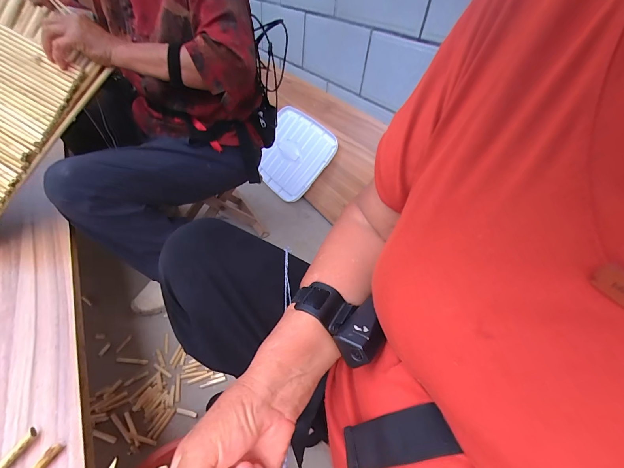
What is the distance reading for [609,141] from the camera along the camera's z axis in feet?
0.418

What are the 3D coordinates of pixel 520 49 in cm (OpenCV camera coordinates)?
(11.3, -9.9, 15.7)

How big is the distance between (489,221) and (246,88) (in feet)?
1.798

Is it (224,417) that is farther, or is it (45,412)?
(45,412)

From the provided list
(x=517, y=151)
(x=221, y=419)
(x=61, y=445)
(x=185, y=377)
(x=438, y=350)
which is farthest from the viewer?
(x=185, y=377)

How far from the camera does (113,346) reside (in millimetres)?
700

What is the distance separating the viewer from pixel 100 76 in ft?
1.725

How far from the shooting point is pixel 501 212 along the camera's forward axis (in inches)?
6.33

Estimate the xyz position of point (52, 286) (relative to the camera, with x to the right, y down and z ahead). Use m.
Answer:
(-0.424, 0.086, 0.478)

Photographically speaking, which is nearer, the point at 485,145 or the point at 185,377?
the point at 485,145

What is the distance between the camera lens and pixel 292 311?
283mm

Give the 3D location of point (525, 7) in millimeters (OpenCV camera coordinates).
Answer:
(117, -124, 159)

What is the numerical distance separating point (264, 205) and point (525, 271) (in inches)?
39.19

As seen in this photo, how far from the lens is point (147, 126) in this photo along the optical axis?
2.286 ft

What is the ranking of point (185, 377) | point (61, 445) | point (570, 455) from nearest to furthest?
point (570, 455)
point (61, 445)
point (185, 377)

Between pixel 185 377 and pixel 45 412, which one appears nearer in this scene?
pixel 45 412

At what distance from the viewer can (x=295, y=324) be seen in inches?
10.53

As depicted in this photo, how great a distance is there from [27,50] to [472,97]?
73.0 cm

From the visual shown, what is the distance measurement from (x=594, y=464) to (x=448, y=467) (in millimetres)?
92

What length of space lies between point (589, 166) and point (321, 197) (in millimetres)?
991

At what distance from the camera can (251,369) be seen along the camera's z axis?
0.245 m

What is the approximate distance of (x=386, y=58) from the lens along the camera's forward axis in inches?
36.22

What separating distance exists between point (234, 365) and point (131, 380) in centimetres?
40.0
